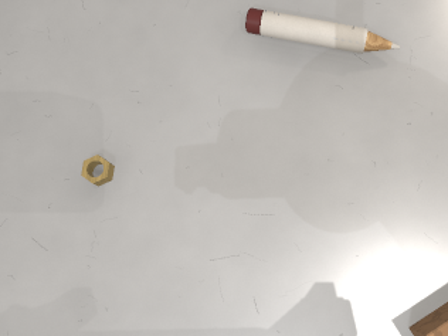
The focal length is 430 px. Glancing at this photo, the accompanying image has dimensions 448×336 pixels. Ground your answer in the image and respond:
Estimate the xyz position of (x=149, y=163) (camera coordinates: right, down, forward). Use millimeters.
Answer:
(-45, -2, 287)

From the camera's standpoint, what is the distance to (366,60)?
0.28 m

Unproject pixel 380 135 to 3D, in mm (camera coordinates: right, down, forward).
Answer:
(101, -21, 266)

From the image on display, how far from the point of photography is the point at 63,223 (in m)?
0.29

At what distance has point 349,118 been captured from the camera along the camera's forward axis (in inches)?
10.71

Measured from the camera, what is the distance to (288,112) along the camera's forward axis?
0.28m

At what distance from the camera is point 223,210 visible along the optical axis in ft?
0.89

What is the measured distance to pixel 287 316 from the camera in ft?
0.82

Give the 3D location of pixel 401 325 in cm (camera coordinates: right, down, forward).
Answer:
(10.4, 9.2, 23.6)

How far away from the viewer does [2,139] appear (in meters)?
0.31

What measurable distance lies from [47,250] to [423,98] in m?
0.26

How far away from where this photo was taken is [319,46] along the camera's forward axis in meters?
0.29

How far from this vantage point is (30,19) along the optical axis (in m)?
0.33
